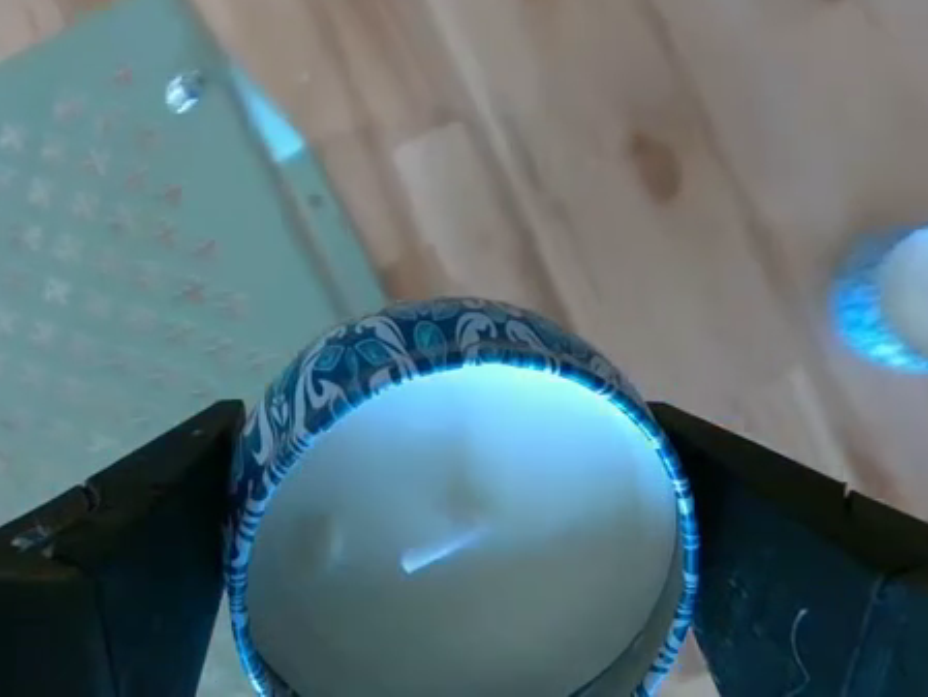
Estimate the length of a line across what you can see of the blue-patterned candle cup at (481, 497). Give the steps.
Physical span ≈ 5.6 cm
Endpoints: (232, 497), (689, 497)
Apparent span = 689 - 232 = 457 px
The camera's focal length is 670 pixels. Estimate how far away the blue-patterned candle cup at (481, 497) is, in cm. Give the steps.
Distance = focal length × physical span / apparent span = 670 × 5.6 / 457 = 8.2 cm
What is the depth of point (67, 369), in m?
0.167
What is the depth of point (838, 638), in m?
0.065
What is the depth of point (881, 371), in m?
0.299
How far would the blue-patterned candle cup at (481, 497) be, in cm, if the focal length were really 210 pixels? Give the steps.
Distance = focal length × physical span / apparent span = 210 × 5.6 / 457 = 2.6 cm
